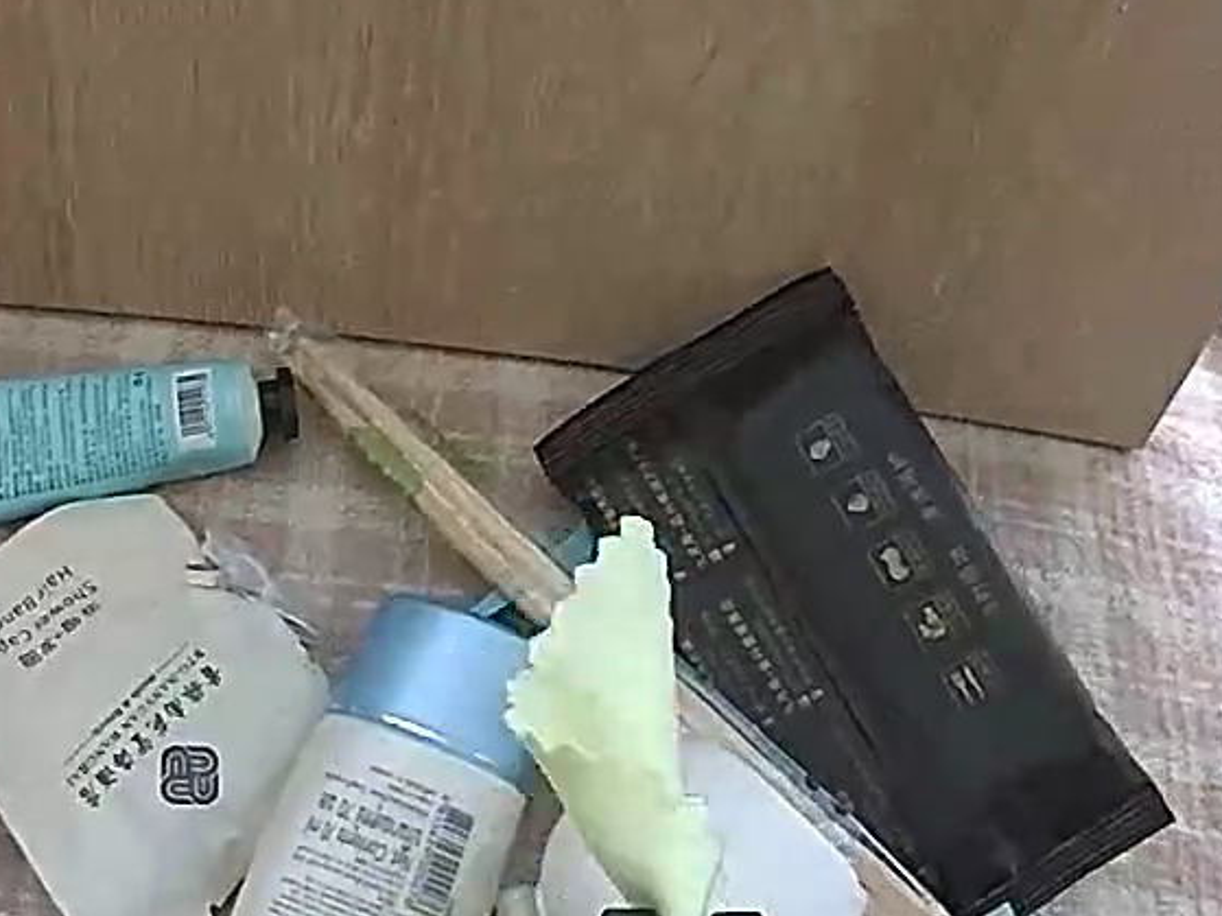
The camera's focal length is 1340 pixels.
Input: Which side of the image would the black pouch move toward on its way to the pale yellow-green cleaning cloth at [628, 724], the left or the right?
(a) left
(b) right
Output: a
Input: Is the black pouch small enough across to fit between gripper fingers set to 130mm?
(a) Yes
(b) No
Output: a
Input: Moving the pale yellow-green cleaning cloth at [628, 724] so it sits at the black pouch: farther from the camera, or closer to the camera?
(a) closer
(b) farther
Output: b
